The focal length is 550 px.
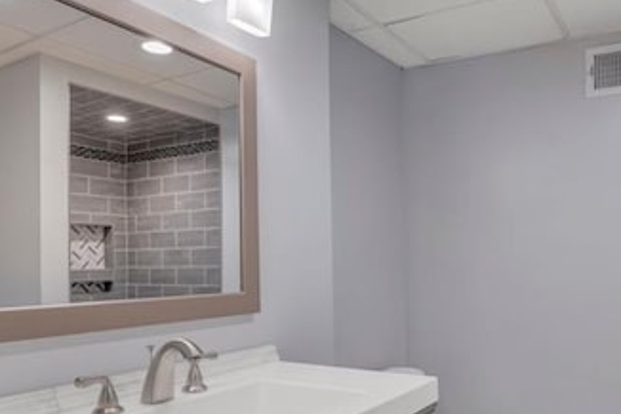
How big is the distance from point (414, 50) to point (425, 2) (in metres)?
0.49

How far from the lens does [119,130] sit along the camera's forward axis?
1.39m

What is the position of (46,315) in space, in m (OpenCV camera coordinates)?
(-0.51, 0.22, 1.16)

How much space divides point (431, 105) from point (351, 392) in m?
1.88

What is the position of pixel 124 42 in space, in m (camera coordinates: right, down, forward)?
(-0.41, -0.37, 1.41)

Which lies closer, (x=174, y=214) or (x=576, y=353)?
(x=174, y=214)

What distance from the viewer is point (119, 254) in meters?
1.33

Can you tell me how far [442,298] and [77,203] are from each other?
1.83 meters

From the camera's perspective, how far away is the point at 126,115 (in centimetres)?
142

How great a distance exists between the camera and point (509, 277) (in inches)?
96.3

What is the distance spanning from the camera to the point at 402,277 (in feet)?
9.02

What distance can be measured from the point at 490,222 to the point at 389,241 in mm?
497

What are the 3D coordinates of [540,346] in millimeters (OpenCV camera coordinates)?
(1053, 634, 2323)

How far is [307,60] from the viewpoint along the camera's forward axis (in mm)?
1939

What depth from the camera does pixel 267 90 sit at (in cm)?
177

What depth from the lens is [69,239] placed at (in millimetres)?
1261

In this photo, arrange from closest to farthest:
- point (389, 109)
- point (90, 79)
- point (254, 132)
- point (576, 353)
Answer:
point (90, 79) < point (254, 132) < point (576, 353) < point (389, 109)

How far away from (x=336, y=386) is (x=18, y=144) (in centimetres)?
84

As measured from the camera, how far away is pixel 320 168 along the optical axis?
6.37ft

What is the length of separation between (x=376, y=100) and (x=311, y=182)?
940 millimetres

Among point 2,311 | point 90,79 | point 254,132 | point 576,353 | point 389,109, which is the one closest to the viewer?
point 2,311

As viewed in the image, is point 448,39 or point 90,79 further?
point 448,39

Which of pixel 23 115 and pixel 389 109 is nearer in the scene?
pixel 23 115
